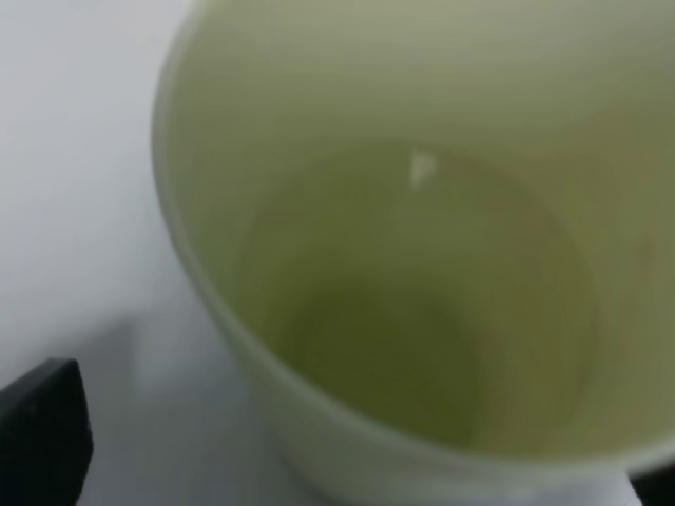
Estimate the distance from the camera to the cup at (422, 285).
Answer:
around 6.3 in
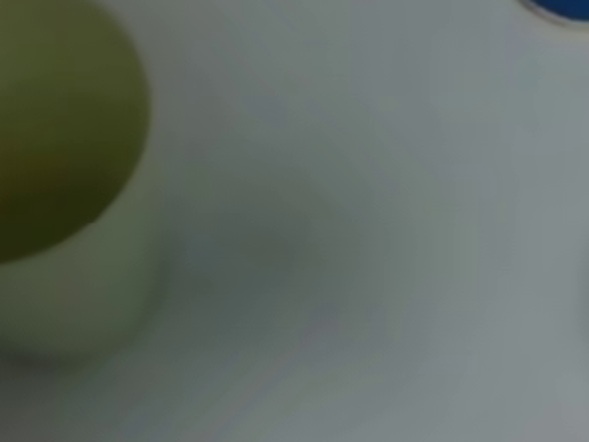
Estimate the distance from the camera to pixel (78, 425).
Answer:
around 12.8 in
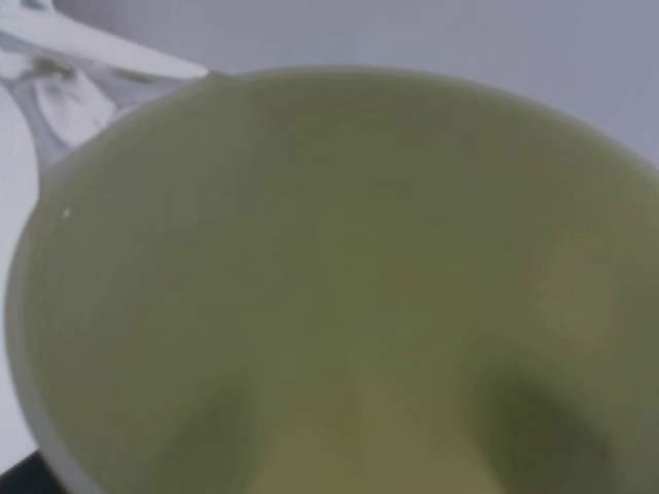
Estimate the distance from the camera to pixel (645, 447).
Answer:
around 3.6 in
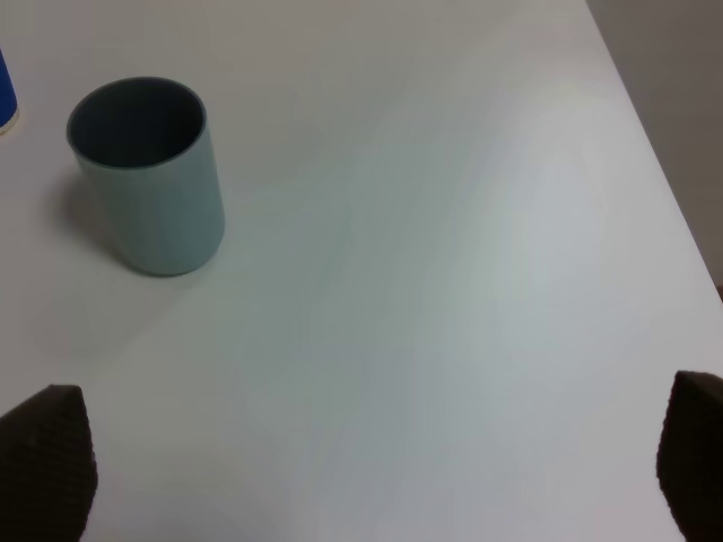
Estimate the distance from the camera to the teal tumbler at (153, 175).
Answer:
around 12.3 in
